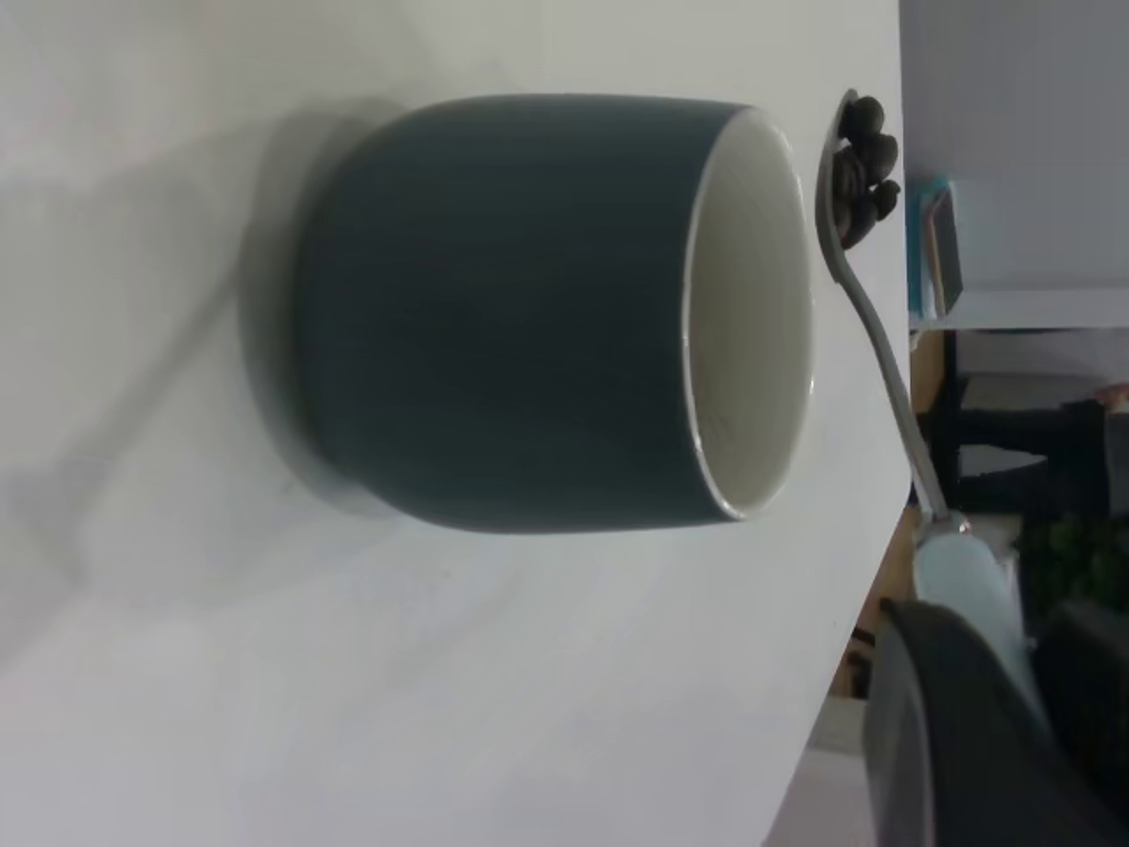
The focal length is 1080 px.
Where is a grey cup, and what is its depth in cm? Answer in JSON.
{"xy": [514, 311], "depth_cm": 19.4}
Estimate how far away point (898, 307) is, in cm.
80.6
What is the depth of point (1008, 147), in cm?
146.8
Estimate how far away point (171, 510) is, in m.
0.20
